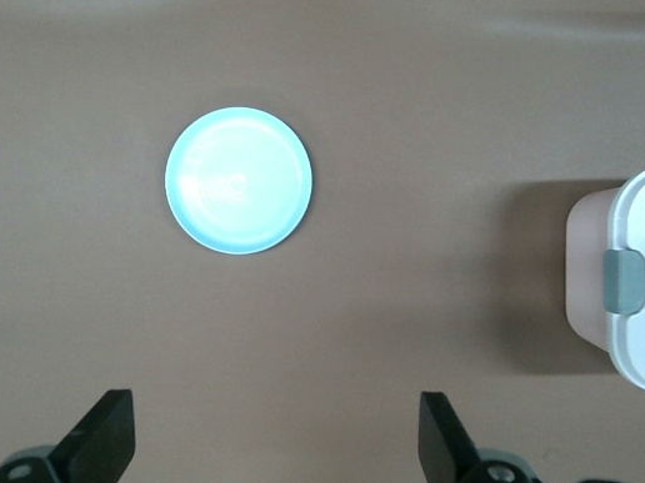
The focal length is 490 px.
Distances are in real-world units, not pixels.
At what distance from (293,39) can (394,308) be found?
1.232ft

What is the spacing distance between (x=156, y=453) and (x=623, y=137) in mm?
747

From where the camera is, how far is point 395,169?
634mm

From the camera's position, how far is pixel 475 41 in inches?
24.81

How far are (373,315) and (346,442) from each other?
0.18m

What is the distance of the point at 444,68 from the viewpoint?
0.63 metres

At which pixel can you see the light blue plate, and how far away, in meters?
(238, 179), 0.621 meters

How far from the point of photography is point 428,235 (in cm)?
64.0

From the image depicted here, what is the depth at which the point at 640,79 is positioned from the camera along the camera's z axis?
0.64 m

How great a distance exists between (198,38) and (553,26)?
0.46 m

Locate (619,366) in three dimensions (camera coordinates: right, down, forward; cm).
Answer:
(30.7, 12.9, 50.9)

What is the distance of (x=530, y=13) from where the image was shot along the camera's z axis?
63.1 cm

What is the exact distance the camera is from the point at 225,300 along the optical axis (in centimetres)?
63.5

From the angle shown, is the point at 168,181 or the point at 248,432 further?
the point at 248,432

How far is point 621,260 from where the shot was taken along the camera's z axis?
49.2 cm

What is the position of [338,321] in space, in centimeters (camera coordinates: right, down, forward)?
(2.0, 10.5, 64.2)
